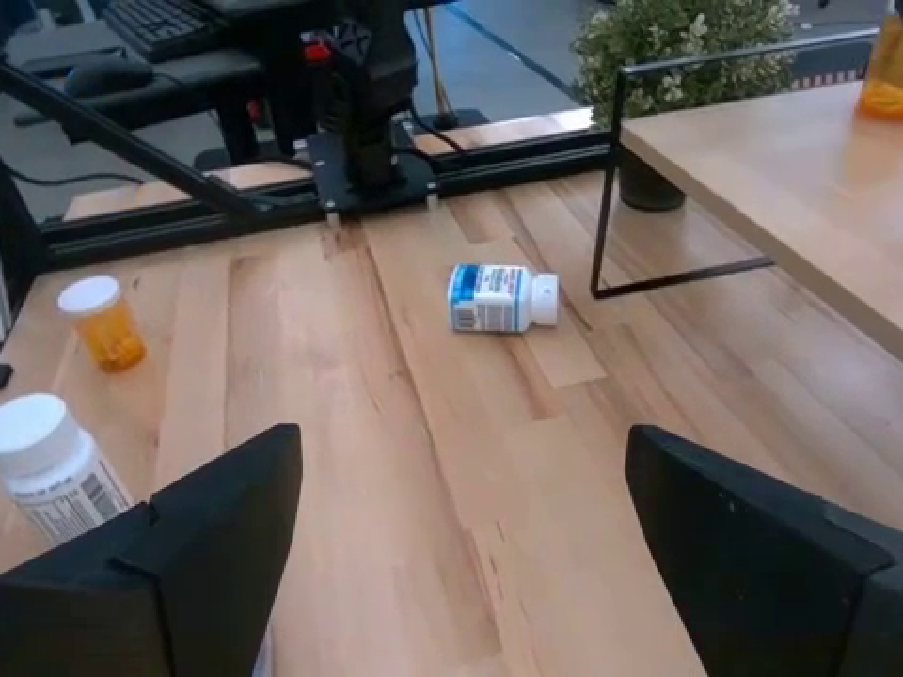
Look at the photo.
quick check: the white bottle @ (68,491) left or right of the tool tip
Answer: left
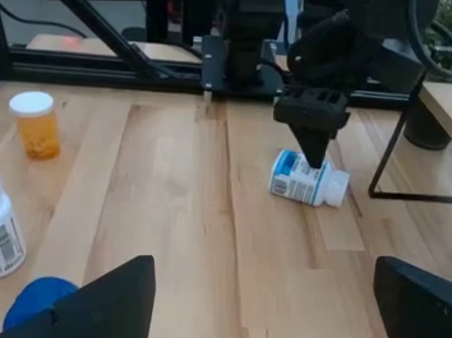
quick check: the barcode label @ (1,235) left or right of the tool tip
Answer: left
